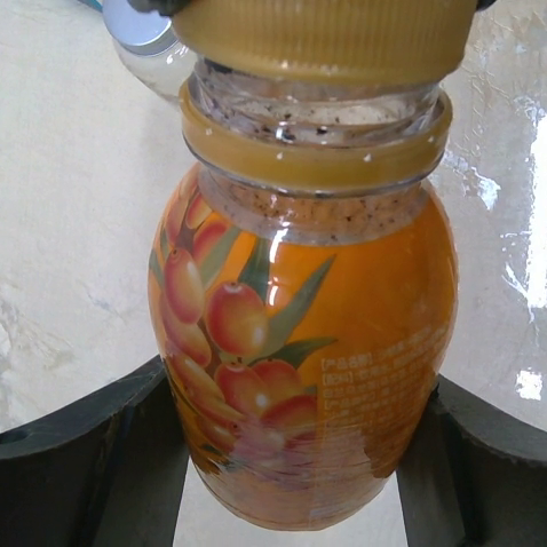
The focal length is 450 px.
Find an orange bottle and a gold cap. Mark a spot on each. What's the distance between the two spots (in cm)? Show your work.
Orange bottle: at (302, 277), depth ≈ 6.3 cm
Gold cap: at (330, 40), depth ≈ 4.7 cm
Offset across the image ≈ 2.5 cm
Depth offset = 6.3 − 4.7 = 1.6 cm
Straight-line distance = √(offset across the image² + depth offset²) = √(2.5² + 1.6²) = 3.0 cm
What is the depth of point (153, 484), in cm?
10.1
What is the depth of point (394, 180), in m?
0.062
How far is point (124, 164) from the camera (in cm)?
40.6
